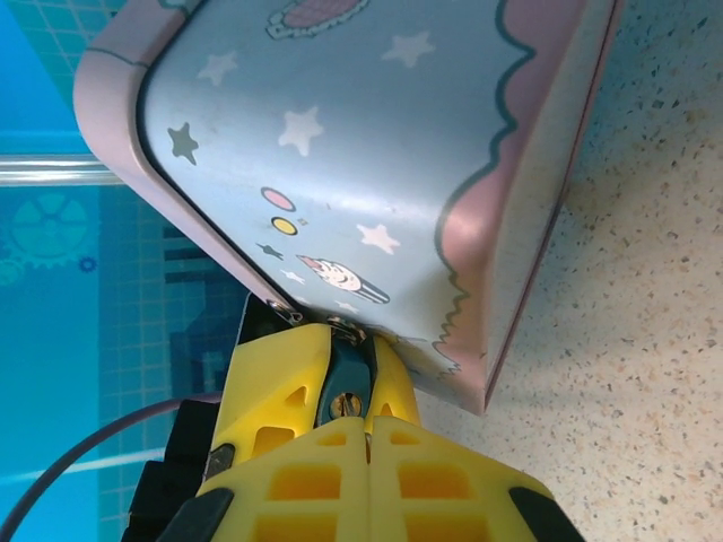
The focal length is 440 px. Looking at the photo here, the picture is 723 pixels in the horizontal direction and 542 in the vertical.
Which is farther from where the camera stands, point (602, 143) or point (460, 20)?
point (602, 143)

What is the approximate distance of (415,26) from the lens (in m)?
0.067

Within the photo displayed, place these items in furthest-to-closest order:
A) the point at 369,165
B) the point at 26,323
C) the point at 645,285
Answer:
1. the point at 26,323
2. the point at 645,285
3. the point at 369,165

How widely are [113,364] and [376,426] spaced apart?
0.774m

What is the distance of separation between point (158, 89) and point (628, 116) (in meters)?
0.188

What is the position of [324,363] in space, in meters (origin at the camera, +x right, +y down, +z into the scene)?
(-0.010, 0.022, 0.111)

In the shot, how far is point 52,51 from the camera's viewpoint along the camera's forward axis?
22.40 inches

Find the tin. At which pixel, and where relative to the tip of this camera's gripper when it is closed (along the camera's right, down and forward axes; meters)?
[373,148], offset (0.000, -0.053, -0.029)

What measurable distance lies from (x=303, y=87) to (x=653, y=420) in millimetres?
198

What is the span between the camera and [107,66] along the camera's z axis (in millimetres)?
76

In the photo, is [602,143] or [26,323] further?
[26,323]

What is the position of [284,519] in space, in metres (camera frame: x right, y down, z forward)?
(-0.011, 0.033, 0.059)

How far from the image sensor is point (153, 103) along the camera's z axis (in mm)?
76

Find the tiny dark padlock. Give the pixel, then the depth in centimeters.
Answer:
(348, 378), 11.0 centimeters

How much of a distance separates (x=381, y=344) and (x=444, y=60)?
0.252 feet

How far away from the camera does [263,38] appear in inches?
2.88

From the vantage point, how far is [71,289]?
74.3cm

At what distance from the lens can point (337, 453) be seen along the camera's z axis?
7.4cm

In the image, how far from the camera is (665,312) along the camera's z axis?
176mm
